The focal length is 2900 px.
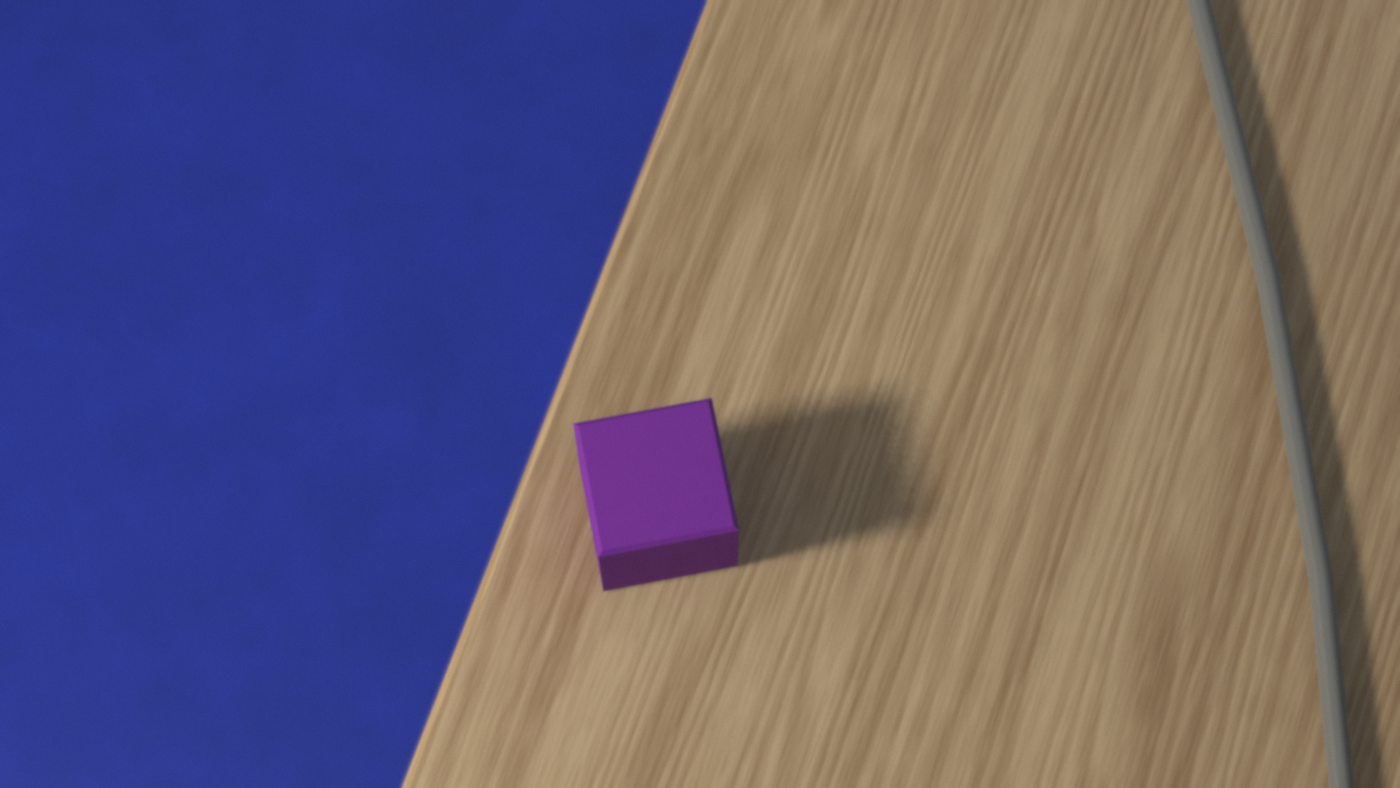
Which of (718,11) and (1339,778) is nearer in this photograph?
(1339,778)

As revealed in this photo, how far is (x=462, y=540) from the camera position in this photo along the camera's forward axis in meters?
1.55

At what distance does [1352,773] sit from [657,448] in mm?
165

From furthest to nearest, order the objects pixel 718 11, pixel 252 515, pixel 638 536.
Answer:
1. pixel 252 515
2. pixel 718 11
3. pixel 638 536

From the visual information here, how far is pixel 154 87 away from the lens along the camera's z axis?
1.63 m

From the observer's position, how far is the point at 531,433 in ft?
5.14

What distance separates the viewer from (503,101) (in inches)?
64.13

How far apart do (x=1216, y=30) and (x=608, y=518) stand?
0.627 feet

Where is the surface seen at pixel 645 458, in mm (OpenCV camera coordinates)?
(-12, 14, 622)

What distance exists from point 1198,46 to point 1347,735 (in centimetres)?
16.7

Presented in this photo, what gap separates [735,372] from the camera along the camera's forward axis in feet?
2.17

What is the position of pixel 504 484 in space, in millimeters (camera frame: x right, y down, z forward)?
(-105, 49, 1557)

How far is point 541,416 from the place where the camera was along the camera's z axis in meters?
1.57

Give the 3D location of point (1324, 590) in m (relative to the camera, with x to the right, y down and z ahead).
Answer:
(0.137, 0.043, 0.637)

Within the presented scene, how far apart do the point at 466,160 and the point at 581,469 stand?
1004mm

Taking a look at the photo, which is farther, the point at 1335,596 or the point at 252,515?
the point at 252,515

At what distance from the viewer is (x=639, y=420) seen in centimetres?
62.4

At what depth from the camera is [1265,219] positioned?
0.67 metres

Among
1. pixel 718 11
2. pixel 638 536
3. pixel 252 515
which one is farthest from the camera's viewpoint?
pixel 252 515

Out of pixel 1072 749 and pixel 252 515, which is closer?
pixel 1072 749

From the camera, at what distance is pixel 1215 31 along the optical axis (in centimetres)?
68.2

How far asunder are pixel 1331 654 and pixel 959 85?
6.24 inches

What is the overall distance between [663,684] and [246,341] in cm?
98.1
